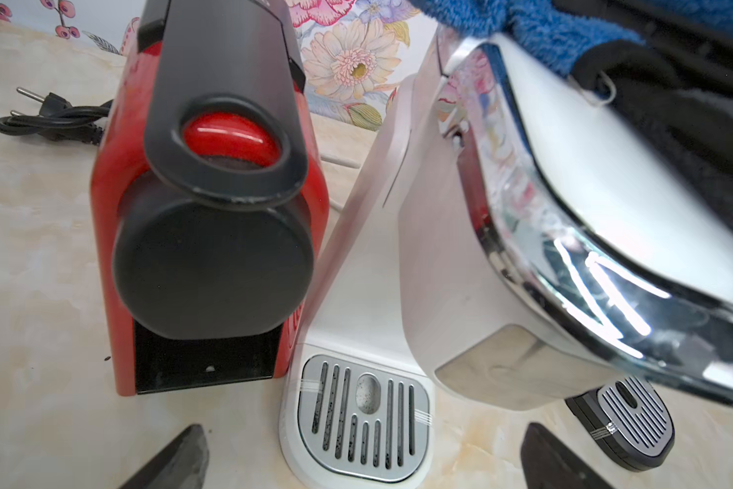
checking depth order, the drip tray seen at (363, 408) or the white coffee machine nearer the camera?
the white coffee machine
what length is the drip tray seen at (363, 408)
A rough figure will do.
0.10 m
